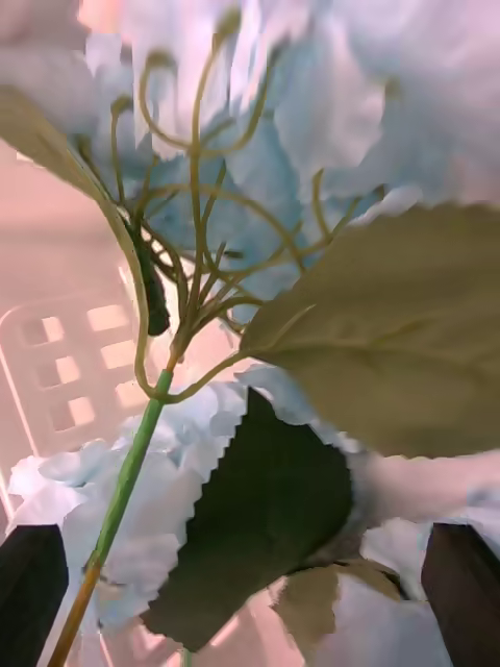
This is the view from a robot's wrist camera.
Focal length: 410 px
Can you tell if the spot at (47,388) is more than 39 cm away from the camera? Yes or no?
no
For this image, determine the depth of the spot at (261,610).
24.9 cm
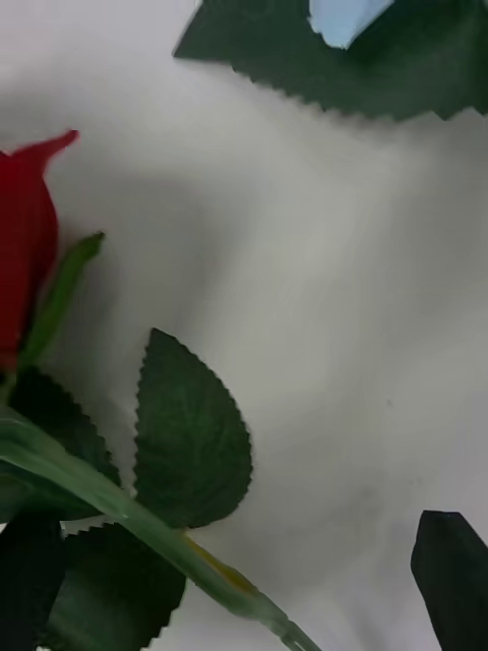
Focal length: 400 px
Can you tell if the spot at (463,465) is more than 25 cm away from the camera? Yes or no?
no
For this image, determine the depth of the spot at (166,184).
9.1 cm
